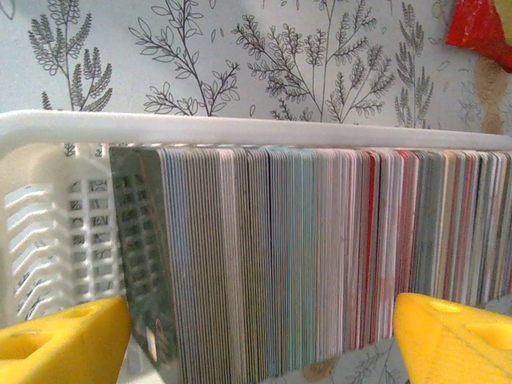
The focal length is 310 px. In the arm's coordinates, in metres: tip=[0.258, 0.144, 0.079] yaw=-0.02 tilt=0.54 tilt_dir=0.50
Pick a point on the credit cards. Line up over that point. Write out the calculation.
Credit cards: at (320, 256)
Where the gripper would land: (246, 295)
Error right in the picture ~ 0.030 m
Error up in the picture ~ 0.008 m
Picture right, in the arm's axes = (cos(yaw), sin(yaw)) = (cos(-0.02), sin(-0.02)) = (1.000, -0.020)
Picture up, in the arm's axes = (-sin(yaw), cos(yaw)) = (0.020, 1.000)
Move = error right * picture right + error up * picture up = 0.030 * (1.000, -0.020) + 0.008 * (0.020, 1.000) = (0.030, 0.007) m
Target = tip + move = (0.258, 0.144) + (0.030, 0.007) = (0.288, 0.151) m
Distance to move = sqrt(0.030**2 + 0.007**2) = 0.031 m
Lined up before the move (within 0.02 m)? 0.031 >= 0.02, so no
